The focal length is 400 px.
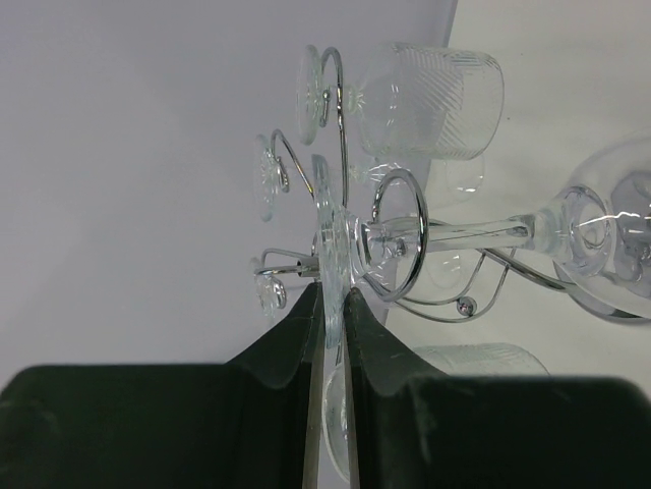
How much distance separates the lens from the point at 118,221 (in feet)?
1.902

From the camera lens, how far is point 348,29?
584 mm

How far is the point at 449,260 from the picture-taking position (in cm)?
62.1

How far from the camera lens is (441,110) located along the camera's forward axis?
9.06 inches

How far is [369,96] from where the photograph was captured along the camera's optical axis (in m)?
0.218

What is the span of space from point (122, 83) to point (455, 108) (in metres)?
0.461

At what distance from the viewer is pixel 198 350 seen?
720 millimetres

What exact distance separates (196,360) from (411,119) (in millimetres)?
644

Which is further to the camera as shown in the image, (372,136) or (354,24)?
(354,24)

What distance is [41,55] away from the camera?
471 millimetres

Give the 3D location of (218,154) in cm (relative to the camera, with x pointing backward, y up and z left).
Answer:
(-59.1, 13.5, 16.7)

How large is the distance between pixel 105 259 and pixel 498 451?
26.19 inches

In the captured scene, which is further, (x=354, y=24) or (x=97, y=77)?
(x=354, y=24)

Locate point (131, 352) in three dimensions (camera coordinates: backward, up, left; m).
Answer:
(-0.674, -0.184, 0.340)

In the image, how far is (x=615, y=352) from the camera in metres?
0.400

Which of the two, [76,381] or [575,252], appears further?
[575,252]

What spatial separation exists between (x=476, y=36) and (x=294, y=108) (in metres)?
0.281
